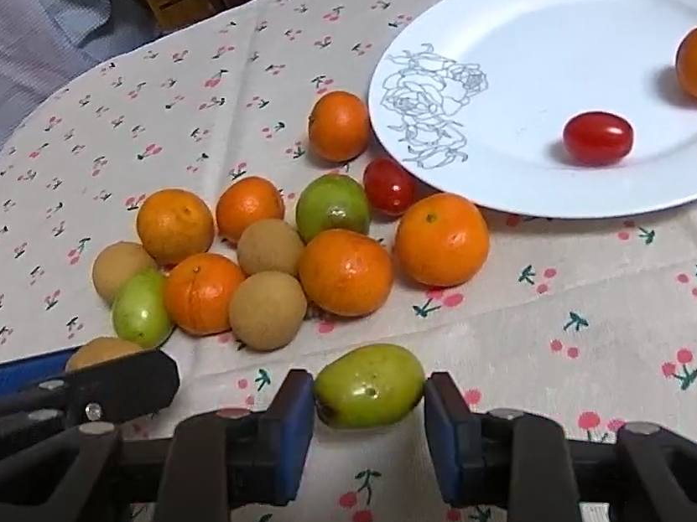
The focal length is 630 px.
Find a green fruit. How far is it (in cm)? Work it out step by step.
Pixel: (366, 388)
Endpoints: (364, 346), (376, 426)
Size in pixels = √((376 - 364)² + (426 - 346)²) = 81 px
True size ≈ 2.0 cm
Depth = focal length × true size / size in pixels = 630 × 2.0 / 81 = 15.6 cm
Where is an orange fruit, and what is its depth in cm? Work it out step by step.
Pixel: (441, 245)
Endpoints: (414, 203), (470, 278)
Size in pixels = √((470 - 414)² + (278 - 203)²) = 94 px
True size ≈ 3.2 cm
Depth = focal length × true size / size in pixels = 630 × 3.2 / 94 = 21.4 cm
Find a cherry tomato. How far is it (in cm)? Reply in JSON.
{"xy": [600, 138], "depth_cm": 21.4}
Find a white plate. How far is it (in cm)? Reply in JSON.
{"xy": [474, 93], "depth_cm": 28.0}
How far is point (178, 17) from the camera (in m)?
0.67
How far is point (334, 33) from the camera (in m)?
0.37
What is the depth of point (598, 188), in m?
0.21
